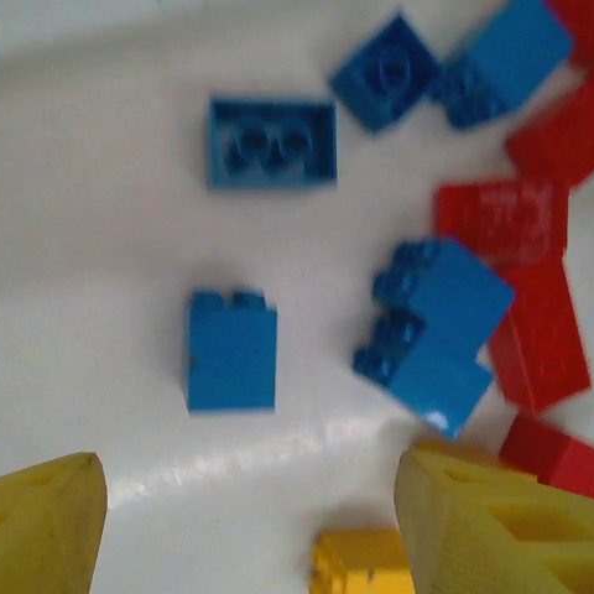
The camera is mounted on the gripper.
Prompt: If the image were wrongly displayed as its mirror image, which way would one look from the blue block at pixel [232, 333] to find the yellow-orange lego at pixel [355, 562], right or left?
[A] left
[B] right
Response: A

Prompt: If a sheet slid horizontally across the camera's lens and covered the yellow-orange lego at pixel [355, 562] before the blue block at pixel [232, 333], which side did it come in from, right or left?
[A] left
[B] right
Response: B

